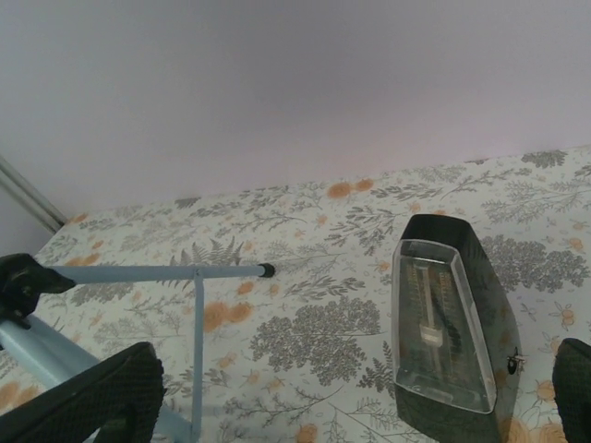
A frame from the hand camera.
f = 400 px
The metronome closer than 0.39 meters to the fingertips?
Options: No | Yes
Yes
